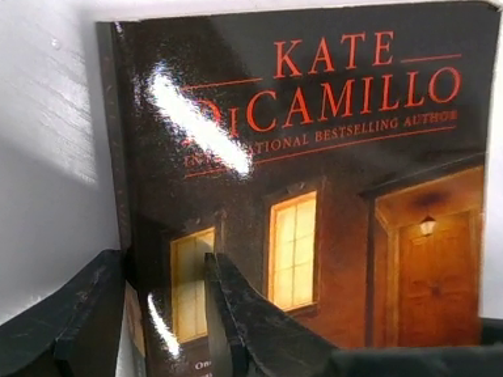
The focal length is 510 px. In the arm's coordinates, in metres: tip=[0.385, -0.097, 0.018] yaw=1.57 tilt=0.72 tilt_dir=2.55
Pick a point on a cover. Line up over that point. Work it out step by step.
Cover: at (305, 144)
Going straight down, the gripper lands at: (163, 263)
Gap right in the picture ≈ 0.037 m
Gap up in the picture ≈ 0.034 m
Picture right, in the arm's axes = (cos(yaw), sin(yaw)) = (cos(1.57), sin(1.57)) = (0.001, 1.000)
Picture up, in the arm's axes = (-sin(yaw), cos(yaw)) = (-1.000, 0.001)
Move = gap right * picture right + gap up * picture up = 0.037 * (0.001, 1.000) + 0.034 * (-1.000, 0.001) = (-0.034, 0.037) m
New position = tip + move = (0.385, -0.097) + (-0.034, 0.037) = (0.351, -0.060) m
Distance to move = sqrt((-0.034)^2 + 0.037^2) = 0.050 m
Lined up already (within 0.02 m)? 0.050 >= 0.02, so no
